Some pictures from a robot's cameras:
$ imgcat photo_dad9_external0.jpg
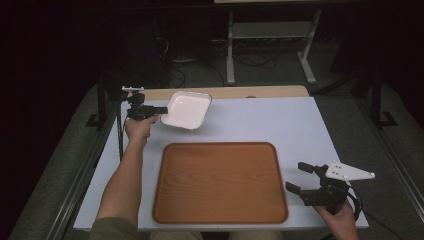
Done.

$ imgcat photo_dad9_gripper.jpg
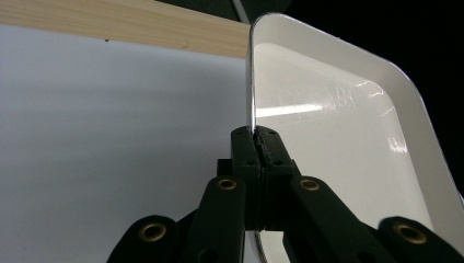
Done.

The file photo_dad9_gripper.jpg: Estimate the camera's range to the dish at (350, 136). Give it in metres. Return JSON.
{"answer_m": 0.178}

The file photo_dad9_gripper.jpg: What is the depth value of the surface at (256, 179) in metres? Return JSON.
{"answer_m": 0.077}

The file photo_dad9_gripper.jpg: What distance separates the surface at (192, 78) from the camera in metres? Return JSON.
{"answer_m": 0.245}

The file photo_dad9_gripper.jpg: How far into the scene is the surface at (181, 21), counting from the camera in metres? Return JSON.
{"answer_m": 0.307}

